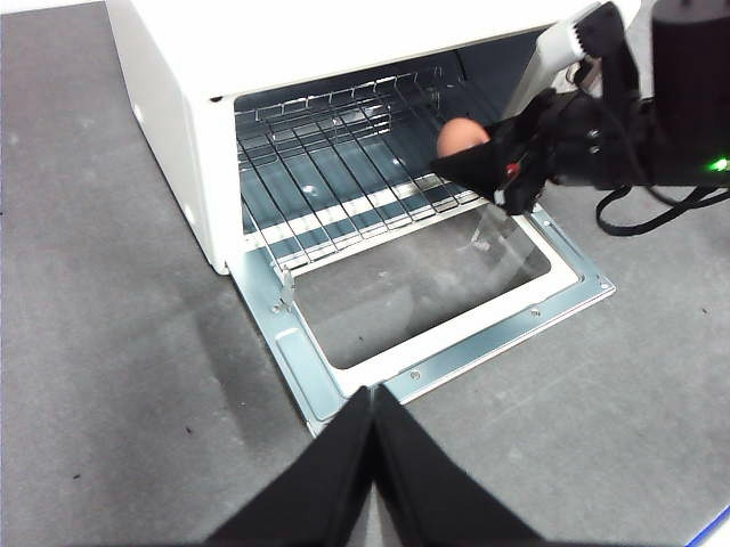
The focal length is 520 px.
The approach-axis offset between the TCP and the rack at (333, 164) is 422 millimeters.
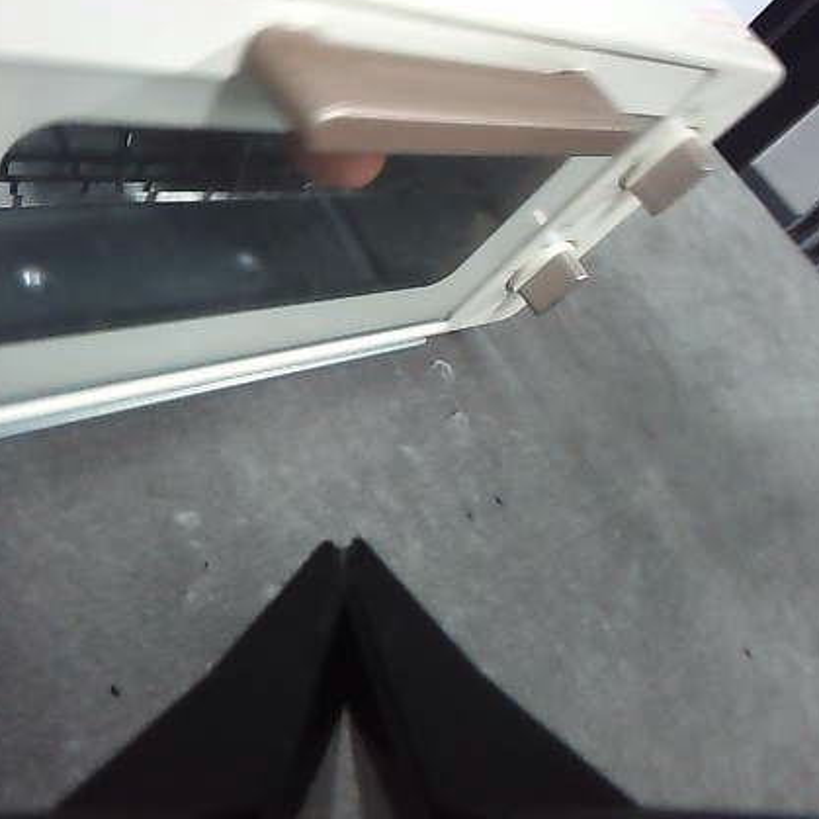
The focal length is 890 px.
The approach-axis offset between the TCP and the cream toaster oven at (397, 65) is 119 millimeters.
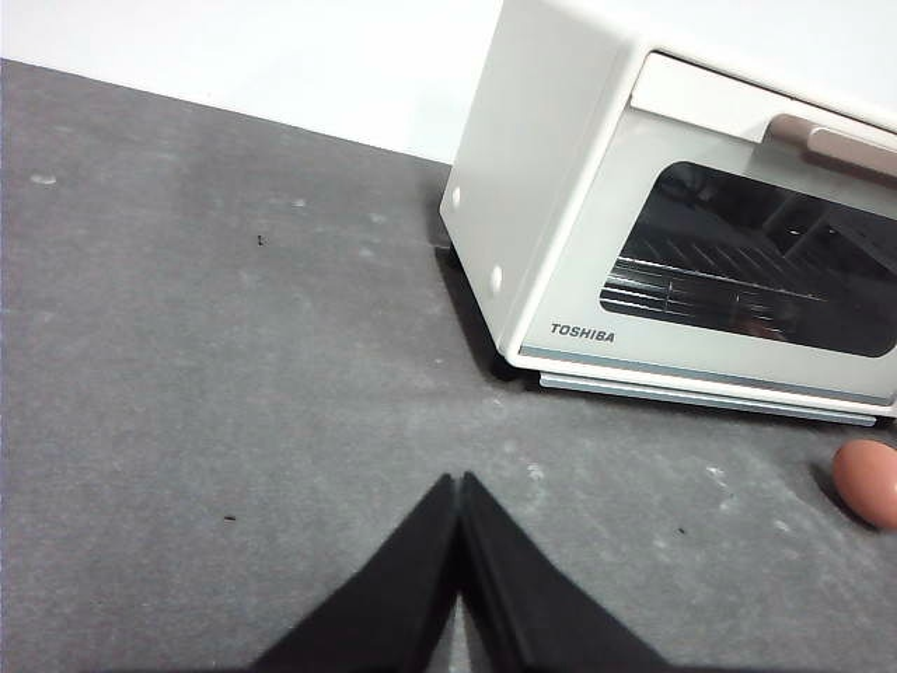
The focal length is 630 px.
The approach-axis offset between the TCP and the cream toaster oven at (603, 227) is 220 millimeters.
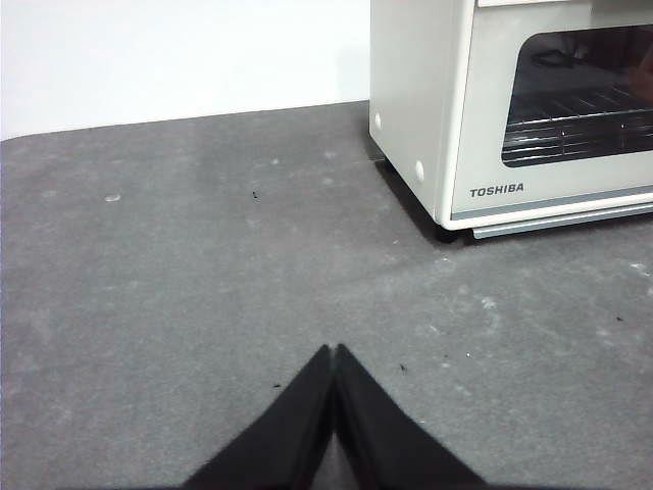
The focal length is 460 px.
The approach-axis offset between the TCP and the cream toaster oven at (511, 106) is 217 millimeters.
